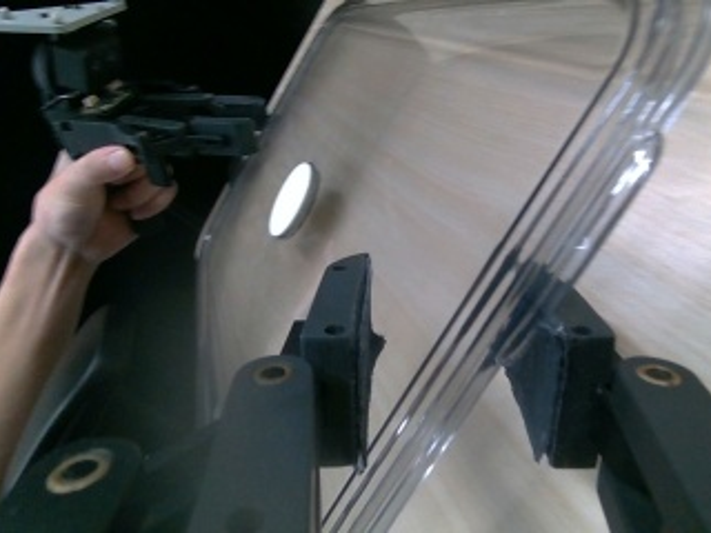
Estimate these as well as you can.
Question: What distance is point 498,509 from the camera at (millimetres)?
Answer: Approximately 101 millimetres.

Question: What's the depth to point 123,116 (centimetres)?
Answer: Close to 33.0 centimetres.

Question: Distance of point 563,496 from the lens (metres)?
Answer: 0.076 metres.

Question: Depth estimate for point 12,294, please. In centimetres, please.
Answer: 34.4 centimetres, roughly.

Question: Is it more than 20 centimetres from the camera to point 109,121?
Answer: yes

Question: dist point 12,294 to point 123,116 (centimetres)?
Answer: Best guess: 14.2 centimetres.

